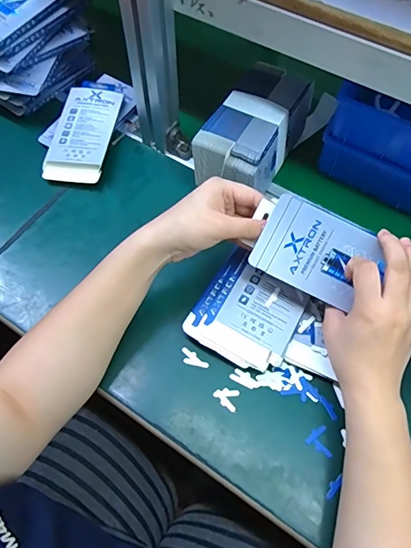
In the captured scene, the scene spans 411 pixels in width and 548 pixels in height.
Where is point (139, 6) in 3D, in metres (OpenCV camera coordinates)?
(-0.066, -0.268, 0.413)

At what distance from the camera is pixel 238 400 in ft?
1.407

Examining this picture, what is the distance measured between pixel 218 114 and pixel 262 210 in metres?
0.155

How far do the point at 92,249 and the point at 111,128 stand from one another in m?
0.179

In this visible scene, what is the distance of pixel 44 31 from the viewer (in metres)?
0.549

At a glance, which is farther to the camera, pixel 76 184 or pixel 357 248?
pixel 76 184

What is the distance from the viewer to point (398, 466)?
34.2 centimetres

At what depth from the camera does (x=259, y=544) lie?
1.566 feet

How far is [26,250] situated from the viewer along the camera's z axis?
508 millimetres

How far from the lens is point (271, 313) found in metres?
0.444

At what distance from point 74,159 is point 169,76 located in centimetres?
16.3

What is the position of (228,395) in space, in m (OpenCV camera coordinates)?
(0.024, 0.125, 0.432)

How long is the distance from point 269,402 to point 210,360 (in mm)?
74

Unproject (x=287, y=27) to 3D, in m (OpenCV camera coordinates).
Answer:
(0.076, -0.228, 0.380)

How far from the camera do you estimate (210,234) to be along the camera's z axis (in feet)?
1.300

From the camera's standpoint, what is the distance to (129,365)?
1.469 ft

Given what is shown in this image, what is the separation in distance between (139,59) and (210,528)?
1.823ft

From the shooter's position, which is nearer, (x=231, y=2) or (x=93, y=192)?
(x=231, y=2)

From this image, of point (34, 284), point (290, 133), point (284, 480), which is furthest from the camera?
point (290, 133)

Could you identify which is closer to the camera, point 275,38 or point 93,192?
point 275,38

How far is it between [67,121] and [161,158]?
137 mm

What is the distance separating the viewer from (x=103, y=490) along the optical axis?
0.506 metres

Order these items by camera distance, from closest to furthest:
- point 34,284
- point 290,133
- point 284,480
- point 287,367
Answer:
point 284,480
point 287,367
point 34,284
point 290,133
